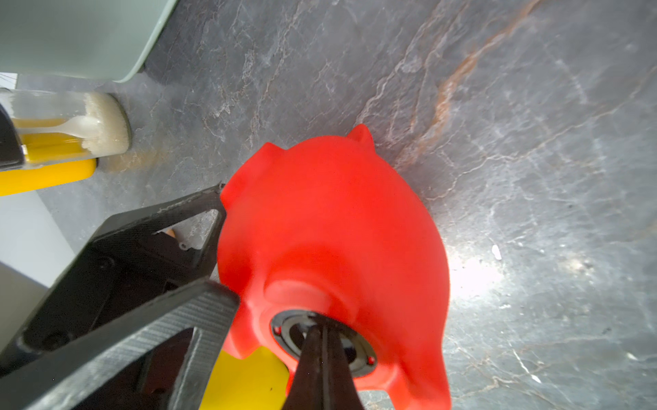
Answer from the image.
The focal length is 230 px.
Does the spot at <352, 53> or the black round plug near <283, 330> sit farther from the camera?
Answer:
the spot at <352, 53>
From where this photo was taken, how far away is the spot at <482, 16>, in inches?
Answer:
4.2in
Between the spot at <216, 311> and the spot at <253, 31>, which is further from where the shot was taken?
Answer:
the spot at <253, 31>
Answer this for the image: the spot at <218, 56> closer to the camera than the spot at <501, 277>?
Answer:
no
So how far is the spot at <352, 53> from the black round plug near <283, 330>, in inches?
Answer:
5.6in
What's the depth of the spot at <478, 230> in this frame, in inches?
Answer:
5.4in
